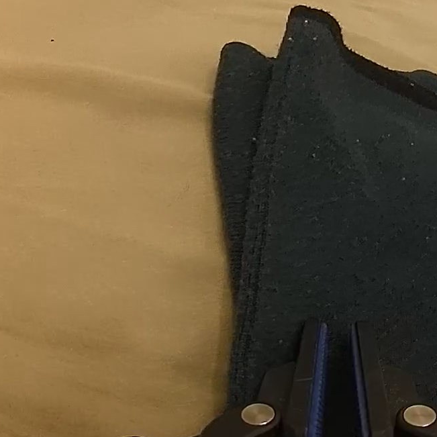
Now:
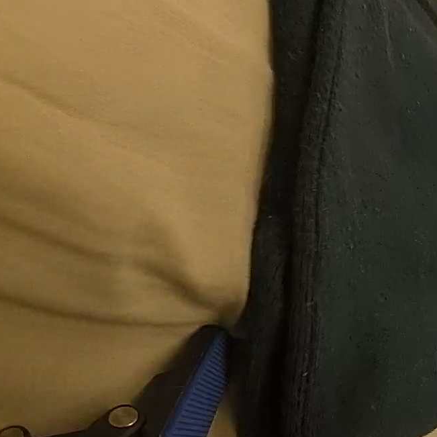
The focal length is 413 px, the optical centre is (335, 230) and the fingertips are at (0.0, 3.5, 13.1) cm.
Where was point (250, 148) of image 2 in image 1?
[201, 346]
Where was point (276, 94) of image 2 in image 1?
[231, 287]
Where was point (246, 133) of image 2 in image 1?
[193, 333]
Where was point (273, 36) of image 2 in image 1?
[223, 226]
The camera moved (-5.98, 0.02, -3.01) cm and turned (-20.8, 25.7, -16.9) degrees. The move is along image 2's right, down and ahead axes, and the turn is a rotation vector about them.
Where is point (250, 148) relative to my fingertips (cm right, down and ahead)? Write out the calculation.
In image 1: (201, 346)
Lens distortion: large, but it has little effect on this depth
Without the rotation = (201, 346) rotated by (20.8, -25.7, 16.9) degrees = (-68, 114)
Disparity in x = -68 - 250 = -318 px
Pixels from centre = -68 - 335 = -403 px
Depth = (focal length * move right - pixels from centre * move ahead) / disparity = (413 * (-5.98) - (-403) * (-3.01)) / (-318) = (-2469.74 - 1213.03) / (-318) = -3682.77 / (-318) = 11.6 cm
Right of the camera = (x - centre x) * depth / focal length = (250 - 335) * 11.6 / 413 = -2.4 cm
Down from the camera = (y - centre y) * depth / focal length = (148 - 230) * 11.6 / 413 = -2.3 cm
Offset = (right, down, depth) - fingertips = (-2.4, -2.3, 11.6) - (0.0, 3.5, 13.1) = (-2.4, -5.8, -1.5) cm
Would closing now pinch that exact spot? no
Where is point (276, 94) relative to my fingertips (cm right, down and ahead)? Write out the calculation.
In image 1: (231, 287)
Lens distortion: small
Without the rotation = (231, 287) rotated by (20.8, -25.7, 16.9) degrees = (-9, 52)
Disparity in x = -9 - 276 = -285 px
Pixels from centre = -9 - 335 = -344 px
Depth = (focal length * move right - pixels from centre * move ahead) / disparity = (413 * (-5.98) - (-344) * (-3.01)) / (-285) = (-2469.74 - 1035.44) / (-285) = -3505.18 / (-285) = 12.3 cm
Right of the camera ≈ -1.8 cm
Down from the camera ≈ -4.2 cm
Offset = (right, down, depth) - fingertips = (-1.8, -4.2, 12.3) - (0.0, 3.5, 13.1) = (-1.8, -7.7, -0.8) cm
Would closing now pinch that exact spot? no
